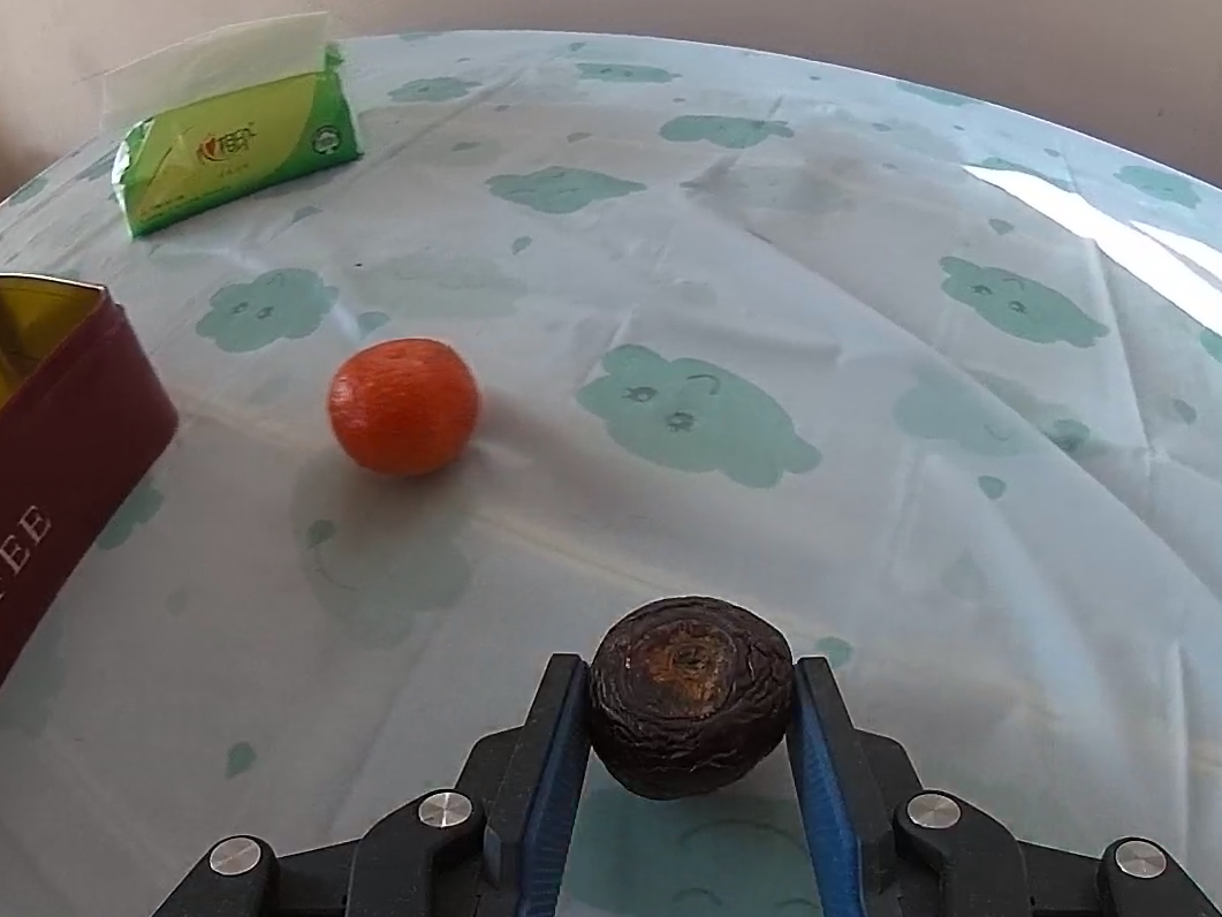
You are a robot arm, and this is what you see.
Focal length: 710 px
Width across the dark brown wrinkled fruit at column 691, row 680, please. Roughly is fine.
Approx. 3 cm.
